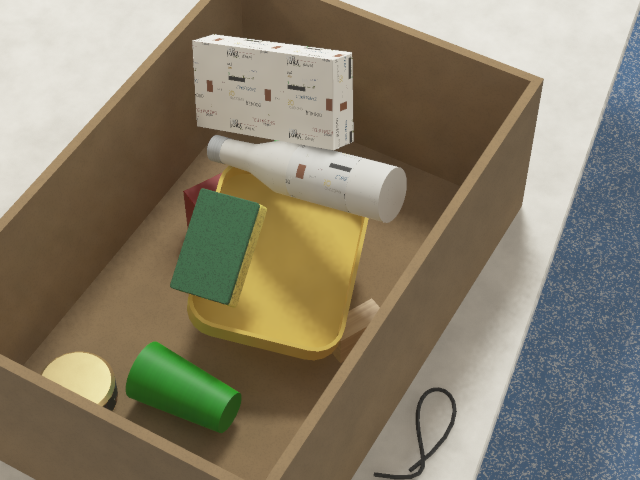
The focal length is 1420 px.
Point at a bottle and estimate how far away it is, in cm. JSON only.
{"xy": [318, 175], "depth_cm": 150.1}
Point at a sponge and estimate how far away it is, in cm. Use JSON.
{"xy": [218, 247], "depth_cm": 149.9}
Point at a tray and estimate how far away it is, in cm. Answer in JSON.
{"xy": [289, 275], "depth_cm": 158.3}
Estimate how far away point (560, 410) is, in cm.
245.4
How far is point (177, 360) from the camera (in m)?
1.53
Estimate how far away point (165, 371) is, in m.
1.51
